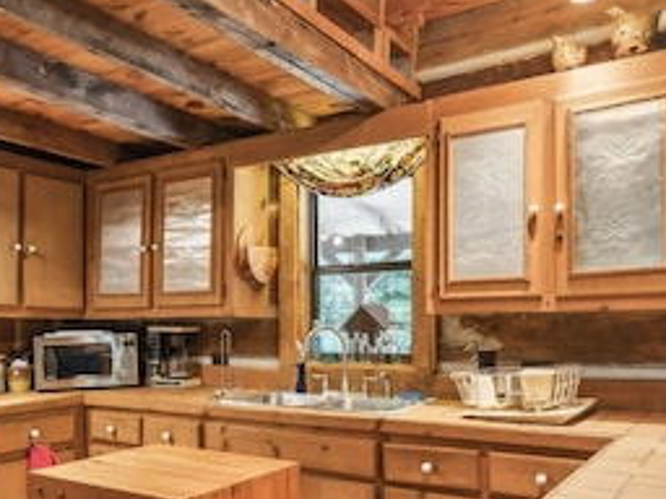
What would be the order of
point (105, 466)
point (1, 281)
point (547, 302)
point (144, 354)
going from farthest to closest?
point (144, 354) → point (1, 281) → point (547, 302) → point (105, 466)

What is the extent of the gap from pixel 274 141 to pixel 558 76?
1.27 meters

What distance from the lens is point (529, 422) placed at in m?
2.62

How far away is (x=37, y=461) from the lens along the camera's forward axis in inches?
116

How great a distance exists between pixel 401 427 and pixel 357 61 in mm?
1526

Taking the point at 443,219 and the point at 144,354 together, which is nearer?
the point at 443,219

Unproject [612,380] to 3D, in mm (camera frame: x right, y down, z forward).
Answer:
(1079, 560, 3070)

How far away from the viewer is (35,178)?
366 cm

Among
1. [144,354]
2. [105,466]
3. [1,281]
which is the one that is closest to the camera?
[105,466]

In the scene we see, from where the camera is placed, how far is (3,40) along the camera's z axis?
260 cm

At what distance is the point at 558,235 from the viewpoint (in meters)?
2.90

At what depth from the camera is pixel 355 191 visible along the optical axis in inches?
139

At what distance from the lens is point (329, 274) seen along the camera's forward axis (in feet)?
12.6

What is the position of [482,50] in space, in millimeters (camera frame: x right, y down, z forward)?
(621, -884, 3544)

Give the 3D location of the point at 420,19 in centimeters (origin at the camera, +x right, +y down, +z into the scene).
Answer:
(35, -107, 363)

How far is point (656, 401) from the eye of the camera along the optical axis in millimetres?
2986

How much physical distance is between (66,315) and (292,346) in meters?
1.34

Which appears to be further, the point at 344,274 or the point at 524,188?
the point at 344,274

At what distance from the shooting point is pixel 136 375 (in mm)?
3824

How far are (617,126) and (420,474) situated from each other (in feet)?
4.80

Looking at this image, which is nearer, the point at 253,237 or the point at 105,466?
the point at 105,466

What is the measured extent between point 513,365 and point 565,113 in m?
1.08

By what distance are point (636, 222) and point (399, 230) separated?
116 centimetres
